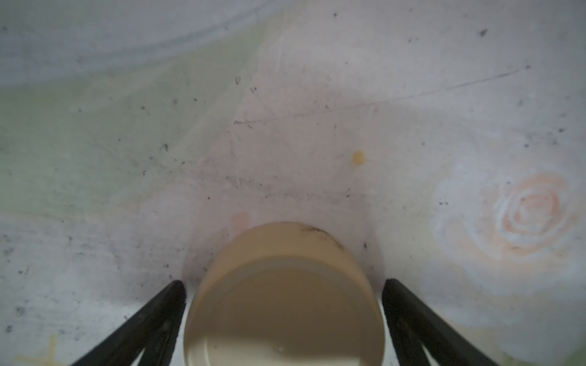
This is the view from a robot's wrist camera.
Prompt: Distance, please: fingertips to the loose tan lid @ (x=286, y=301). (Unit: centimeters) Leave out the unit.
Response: 2.2

